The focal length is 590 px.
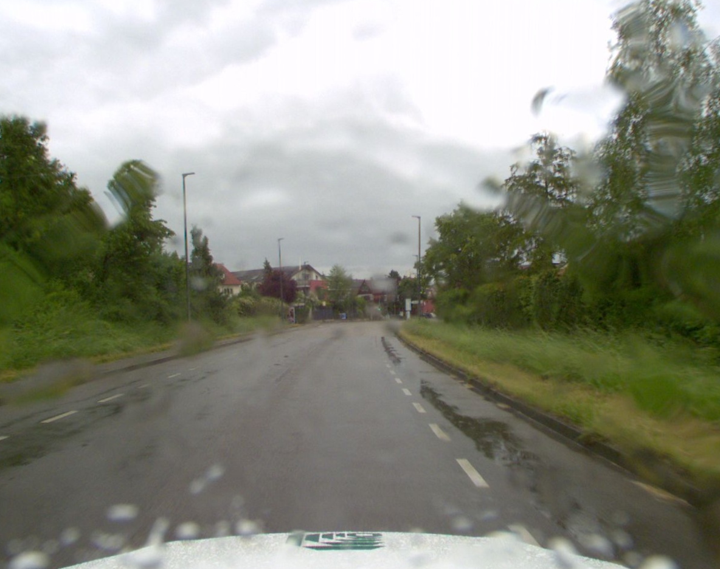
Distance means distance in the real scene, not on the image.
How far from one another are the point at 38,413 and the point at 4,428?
1028 millimetres

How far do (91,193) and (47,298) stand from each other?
22.2 m

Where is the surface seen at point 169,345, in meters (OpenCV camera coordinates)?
(-7.90, 2.51, 23.67)

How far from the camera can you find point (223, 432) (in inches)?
292

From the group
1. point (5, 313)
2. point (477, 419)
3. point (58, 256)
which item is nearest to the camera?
point (477, 419)

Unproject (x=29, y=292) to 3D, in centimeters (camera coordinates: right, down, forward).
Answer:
(-1120, 29, 1920)

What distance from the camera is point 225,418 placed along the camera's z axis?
335 inches

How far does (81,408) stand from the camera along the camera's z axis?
30.3 feet

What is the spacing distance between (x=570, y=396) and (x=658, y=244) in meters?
10.4

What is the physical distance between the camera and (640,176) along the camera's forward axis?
56.4ft

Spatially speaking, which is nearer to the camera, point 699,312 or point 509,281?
point 699,312

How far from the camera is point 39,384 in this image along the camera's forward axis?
1134cm

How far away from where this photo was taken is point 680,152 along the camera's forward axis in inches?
591

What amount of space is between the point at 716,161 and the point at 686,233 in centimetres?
390

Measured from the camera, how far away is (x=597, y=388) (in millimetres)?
8790

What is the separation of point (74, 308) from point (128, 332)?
2.34 metres

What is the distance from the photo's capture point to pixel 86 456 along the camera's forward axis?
239 inches

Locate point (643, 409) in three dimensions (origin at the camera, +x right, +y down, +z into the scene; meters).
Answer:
(3.33, 1.48, 7.18)

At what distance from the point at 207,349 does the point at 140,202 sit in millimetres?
7416

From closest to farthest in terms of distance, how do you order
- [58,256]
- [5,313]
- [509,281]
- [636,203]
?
[636,203] → [5,313] → [58,256] → [509,281]

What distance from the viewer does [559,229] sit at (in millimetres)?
16858

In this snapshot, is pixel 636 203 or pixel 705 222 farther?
pixel 636 203

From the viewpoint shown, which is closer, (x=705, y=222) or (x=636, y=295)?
(x=705, y=222)
